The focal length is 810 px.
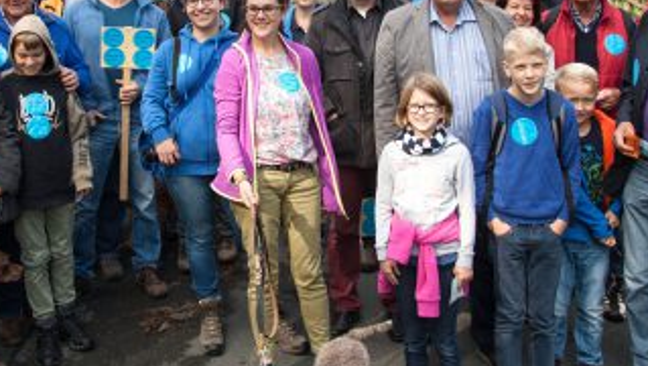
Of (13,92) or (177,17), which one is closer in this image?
(13,92)

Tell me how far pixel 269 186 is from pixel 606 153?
1.74 meters

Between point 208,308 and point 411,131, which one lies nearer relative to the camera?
point 411,131

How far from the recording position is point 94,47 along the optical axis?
5294mm

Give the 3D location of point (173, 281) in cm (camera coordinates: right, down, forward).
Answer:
(-108, 70, 588)

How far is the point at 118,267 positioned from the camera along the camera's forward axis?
234 inches

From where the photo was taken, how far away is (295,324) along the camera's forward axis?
16.9 feet

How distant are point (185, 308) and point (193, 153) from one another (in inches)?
49.7

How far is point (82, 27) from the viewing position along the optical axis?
5.29 m

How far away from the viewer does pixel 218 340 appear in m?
4.86

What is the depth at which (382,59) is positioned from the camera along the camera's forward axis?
171 inches

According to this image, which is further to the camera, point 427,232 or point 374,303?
point 374,303

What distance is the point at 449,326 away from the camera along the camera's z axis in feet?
12.7

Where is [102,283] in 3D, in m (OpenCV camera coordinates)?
(-1.59, 0.72, 5.86)

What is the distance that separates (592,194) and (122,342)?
9.44 ft

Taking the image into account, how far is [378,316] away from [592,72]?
212cm

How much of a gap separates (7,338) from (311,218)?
2037 millimetres

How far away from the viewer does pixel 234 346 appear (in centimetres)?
494

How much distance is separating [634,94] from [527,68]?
0.62 metres

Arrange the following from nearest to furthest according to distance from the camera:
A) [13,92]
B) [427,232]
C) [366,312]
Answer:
[427,232] < [13,92] < [366,312]

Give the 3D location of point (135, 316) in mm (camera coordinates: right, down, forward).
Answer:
(-1238, 867, 5360)

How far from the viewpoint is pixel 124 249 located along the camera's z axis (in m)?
6.49

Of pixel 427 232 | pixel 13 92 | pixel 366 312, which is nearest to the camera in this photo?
pixel 427 232
